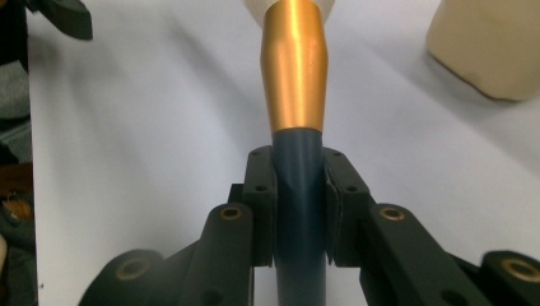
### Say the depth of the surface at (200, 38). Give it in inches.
Approx. 10.0in.

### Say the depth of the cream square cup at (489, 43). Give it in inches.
Approx. 6.4in.

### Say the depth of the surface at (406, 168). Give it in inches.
Approx. 6.6in.

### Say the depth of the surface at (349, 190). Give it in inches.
Approx. 2.7in.

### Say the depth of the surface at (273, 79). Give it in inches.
Approx. 3.2in.

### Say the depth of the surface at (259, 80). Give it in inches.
Approx. 8.6in.

